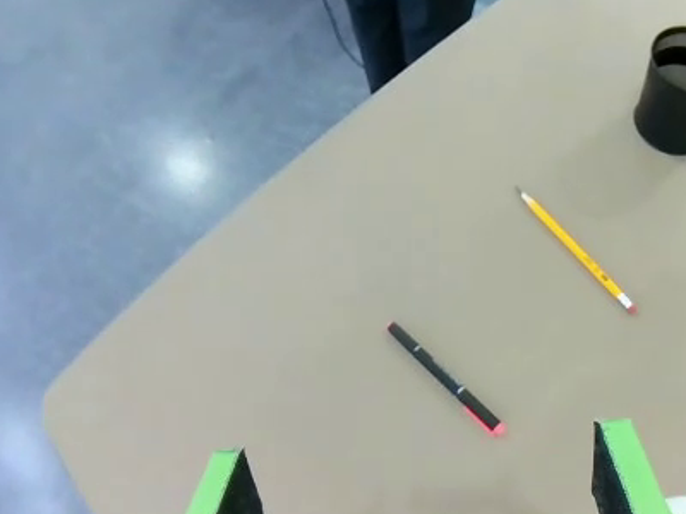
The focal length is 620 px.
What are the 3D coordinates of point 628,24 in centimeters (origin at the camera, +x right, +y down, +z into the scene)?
(31.7, -26.8, 62.0)

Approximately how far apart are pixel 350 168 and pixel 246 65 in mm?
1524

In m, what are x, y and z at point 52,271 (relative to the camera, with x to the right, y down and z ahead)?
(-0.947, 0.041, 1.877)

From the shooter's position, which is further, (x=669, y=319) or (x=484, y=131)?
(x=484, y=131)

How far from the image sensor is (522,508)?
457mm

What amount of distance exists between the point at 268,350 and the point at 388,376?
115mm

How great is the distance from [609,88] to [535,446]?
37.4 cm

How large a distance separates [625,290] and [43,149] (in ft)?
7.049

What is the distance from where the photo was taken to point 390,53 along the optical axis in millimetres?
1437

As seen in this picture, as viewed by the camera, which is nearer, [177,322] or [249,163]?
[177,322]

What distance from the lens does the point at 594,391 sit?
18.89 inches

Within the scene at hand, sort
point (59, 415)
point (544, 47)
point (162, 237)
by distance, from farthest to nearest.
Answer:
point (162, 237) → point (544, 47) → point (59, 415)

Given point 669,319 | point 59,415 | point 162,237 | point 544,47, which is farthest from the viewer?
point 162,237

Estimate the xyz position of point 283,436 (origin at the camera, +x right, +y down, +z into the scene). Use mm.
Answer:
(-54, 156, 530)

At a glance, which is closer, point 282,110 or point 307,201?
point 307,201

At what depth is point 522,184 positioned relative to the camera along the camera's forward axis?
22.54 inches

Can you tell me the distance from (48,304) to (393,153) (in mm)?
1582

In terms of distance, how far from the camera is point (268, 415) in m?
0.541

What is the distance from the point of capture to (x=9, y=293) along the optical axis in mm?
1892

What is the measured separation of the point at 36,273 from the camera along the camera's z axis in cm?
189.2

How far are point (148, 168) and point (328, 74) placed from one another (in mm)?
646

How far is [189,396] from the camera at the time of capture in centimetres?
56.7

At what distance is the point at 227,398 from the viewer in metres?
0.558
